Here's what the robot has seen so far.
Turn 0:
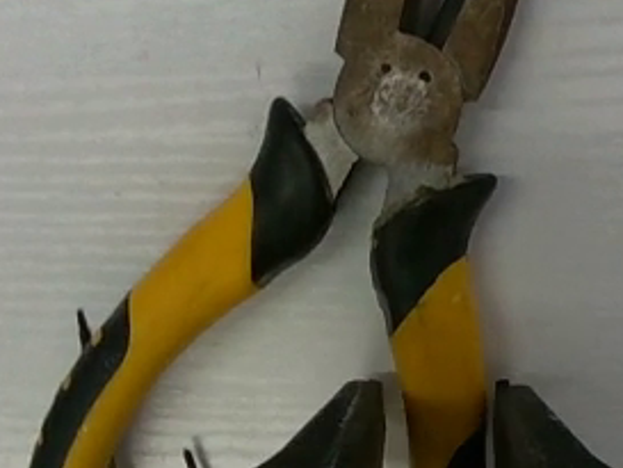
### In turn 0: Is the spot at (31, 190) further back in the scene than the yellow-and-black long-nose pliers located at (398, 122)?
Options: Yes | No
Yes

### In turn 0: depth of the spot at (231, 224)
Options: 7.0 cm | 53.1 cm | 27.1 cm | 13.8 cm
13.8 cm

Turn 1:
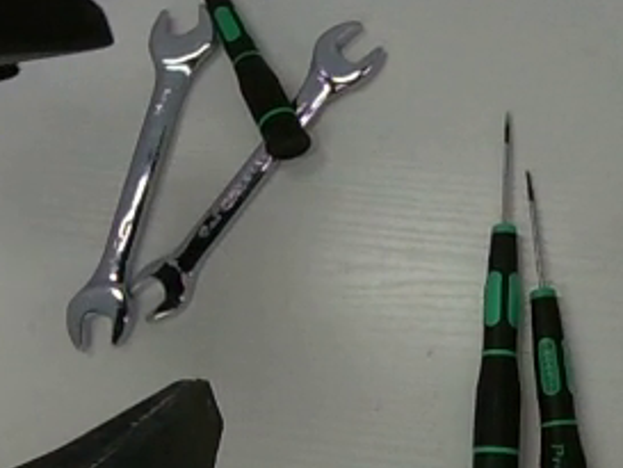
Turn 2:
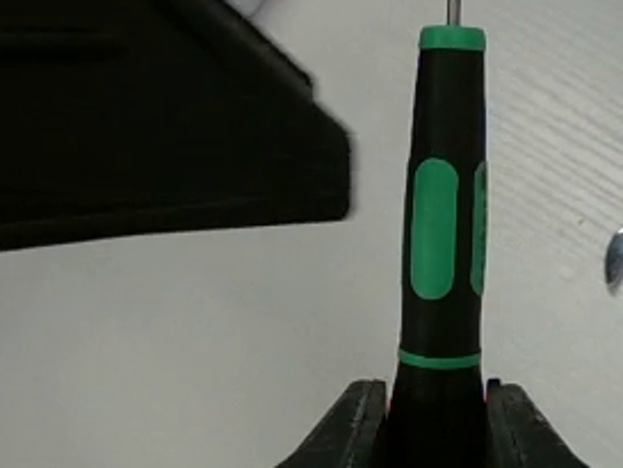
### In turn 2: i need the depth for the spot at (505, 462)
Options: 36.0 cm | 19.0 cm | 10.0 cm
10.0 cm

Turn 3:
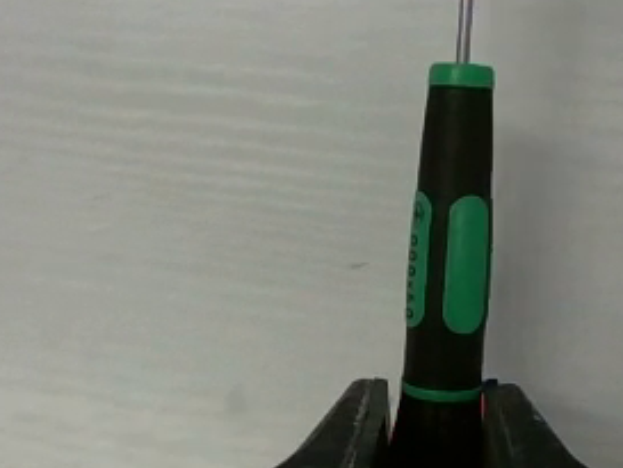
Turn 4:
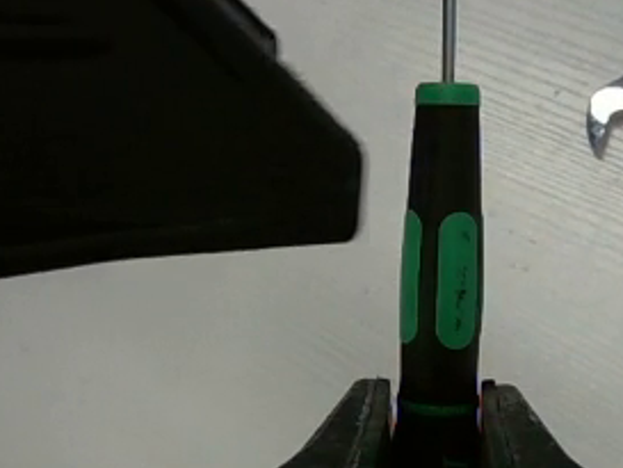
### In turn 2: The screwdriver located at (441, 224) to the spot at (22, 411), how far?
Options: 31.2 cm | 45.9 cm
31.2 cm

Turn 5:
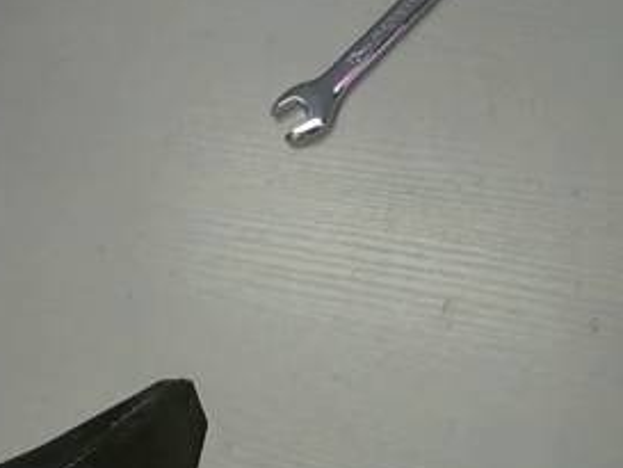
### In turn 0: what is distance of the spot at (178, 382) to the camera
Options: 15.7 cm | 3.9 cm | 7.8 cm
15.7 cm

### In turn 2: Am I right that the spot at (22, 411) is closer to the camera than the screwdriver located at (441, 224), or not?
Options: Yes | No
No

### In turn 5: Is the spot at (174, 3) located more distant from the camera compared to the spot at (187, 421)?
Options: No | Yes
Yes

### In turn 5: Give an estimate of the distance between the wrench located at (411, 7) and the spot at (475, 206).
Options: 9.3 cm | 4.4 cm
9.3 cm

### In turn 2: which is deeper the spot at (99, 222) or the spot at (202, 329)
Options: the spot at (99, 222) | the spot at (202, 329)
the spot at (202, 329)

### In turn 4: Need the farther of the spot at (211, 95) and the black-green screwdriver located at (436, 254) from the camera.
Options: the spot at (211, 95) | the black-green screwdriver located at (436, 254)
the black-green screwdriver located at (436, 254)

